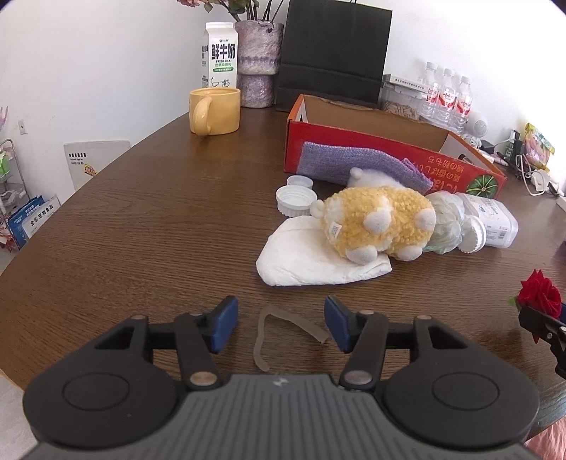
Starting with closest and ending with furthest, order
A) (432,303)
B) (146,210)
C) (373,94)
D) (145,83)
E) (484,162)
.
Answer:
(432,303), (146,210), (484,162), (373,94), (145,83)

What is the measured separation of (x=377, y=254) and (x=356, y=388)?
150 mm

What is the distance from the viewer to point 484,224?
22.9cm

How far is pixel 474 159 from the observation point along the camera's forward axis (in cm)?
35.6

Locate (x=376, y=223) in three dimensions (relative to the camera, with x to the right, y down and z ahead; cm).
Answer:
(6.5, -0.9, 17.4)

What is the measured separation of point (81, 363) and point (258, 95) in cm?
68.5

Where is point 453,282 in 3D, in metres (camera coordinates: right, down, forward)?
(0.161, 0.043, 0.207)

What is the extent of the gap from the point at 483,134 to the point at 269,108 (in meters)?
0.658

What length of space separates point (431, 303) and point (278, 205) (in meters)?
0.170

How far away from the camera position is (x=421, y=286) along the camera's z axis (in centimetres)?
20.1

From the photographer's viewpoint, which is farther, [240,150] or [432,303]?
[240,150]

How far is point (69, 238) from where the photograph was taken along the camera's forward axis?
20.5 centimetres

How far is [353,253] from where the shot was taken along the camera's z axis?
18.8 centimetres

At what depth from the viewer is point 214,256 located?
21.0 cm

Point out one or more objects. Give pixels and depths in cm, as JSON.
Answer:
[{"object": "thin curled translucent strip", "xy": [260, 326], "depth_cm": 16.5}, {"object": "red open box", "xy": [354, 142], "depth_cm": 28.9}, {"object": "purple cloth", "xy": [357, 165], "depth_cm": 25.1}, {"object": "yellow plush toy", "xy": [379, 225], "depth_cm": 17.5}, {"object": "yellow mug", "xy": [214, 111], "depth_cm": 40.5}, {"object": "white folded cloth", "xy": [311, 255], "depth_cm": 19.8}]

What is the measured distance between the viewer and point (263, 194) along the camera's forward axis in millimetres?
288

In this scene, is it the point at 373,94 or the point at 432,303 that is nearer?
the point at 432,303

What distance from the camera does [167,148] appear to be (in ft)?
1.250
